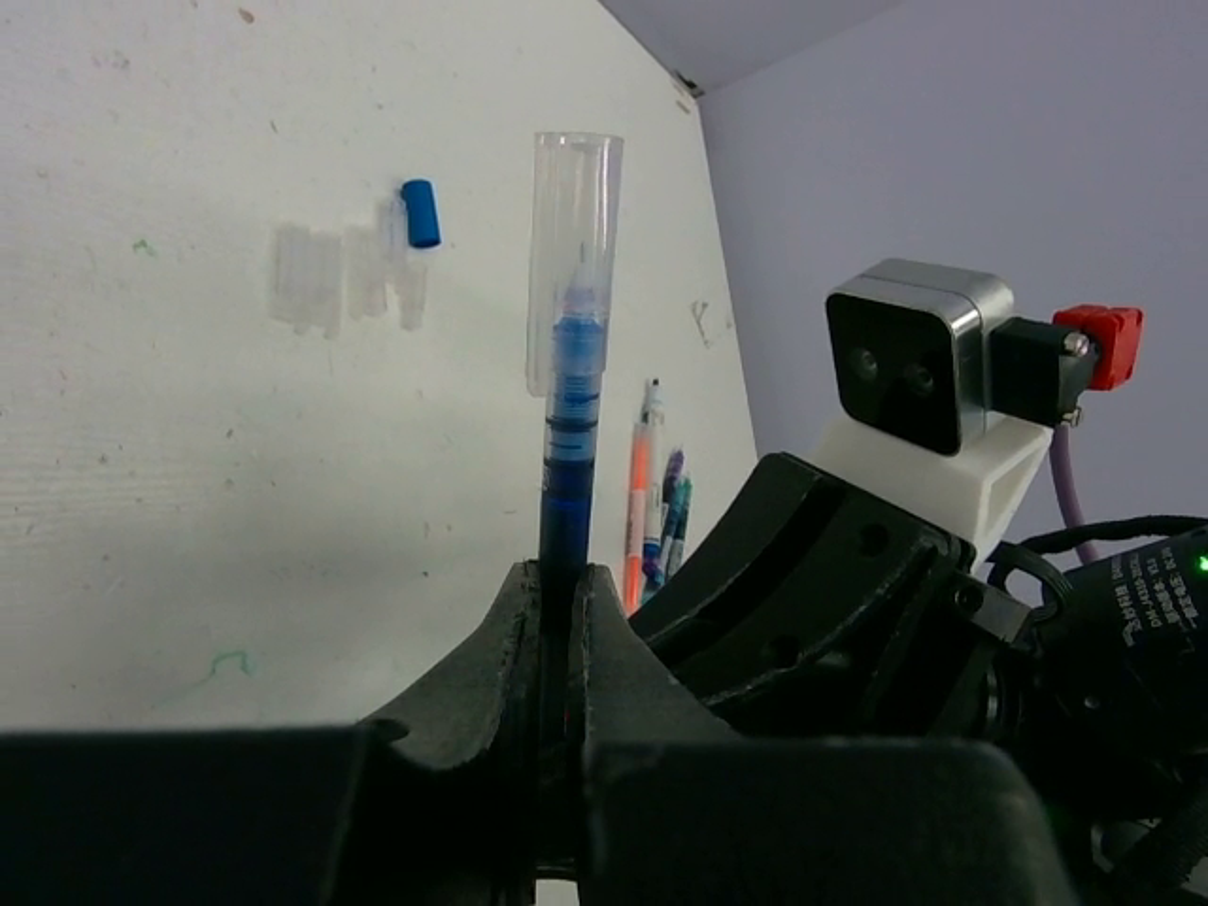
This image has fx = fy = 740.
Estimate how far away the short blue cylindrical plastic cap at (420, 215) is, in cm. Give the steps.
True span ≈ 3.4 cm
Edges: (414, 179), (426, 248)
Span in pixels = √((426 - 414)² + (248 - 179)²) = 70 px
Distance = focal length · true span / span in pixels = 740 · 3.4 / 70 = 35.9 cm
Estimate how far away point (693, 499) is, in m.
0.590
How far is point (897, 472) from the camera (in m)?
0.193
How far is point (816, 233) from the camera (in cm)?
76.3
